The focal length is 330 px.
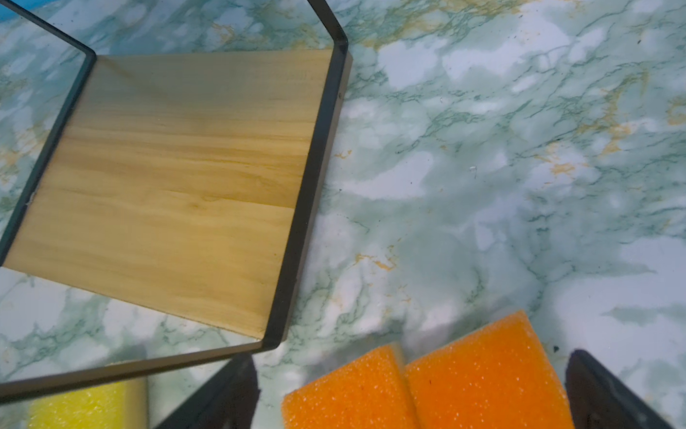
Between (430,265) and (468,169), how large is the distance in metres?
0.062

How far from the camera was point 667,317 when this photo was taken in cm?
13.7

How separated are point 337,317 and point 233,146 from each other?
147mm

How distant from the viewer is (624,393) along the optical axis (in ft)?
0.218

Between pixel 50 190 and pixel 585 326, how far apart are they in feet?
1.414

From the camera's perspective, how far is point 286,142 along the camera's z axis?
0.249 metres

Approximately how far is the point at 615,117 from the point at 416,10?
6.38 inches

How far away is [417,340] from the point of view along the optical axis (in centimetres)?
19.0

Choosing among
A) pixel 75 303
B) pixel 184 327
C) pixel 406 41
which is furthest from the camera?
pixel 75 303

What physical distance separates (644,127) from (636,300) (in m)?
0.093

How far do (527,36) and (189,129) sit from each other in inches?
10.69

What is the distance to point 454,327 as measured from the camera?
0.182m

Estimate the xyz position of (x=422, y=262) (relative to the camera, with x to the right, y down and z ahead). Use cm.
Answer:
(5.0, 2.7, 19.8)

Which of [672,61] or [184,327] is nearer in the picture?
[672,61]

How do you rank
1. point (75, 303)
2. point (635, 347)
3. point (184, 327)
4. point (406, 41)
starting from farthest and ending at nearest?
point (75, 303), point (184, 327), point (406, 41), point (635, 347)

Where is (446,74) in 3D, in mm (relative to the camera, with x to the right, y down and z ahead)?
(74, -94, 217)

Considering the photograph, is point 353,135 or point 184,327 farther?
point 184,327

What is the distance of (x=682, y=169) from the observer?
143 mm

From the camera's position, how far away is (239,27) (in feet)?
1.047

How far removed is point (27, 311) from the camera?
0.336 meters

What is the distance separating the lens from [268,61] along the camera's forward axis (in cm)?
27.8

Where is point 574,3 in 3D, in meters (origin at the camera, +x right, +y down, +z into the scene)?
(0.157, -0.136, 0.186)

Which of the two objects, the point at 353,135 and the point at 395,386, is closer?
the point at 395,386
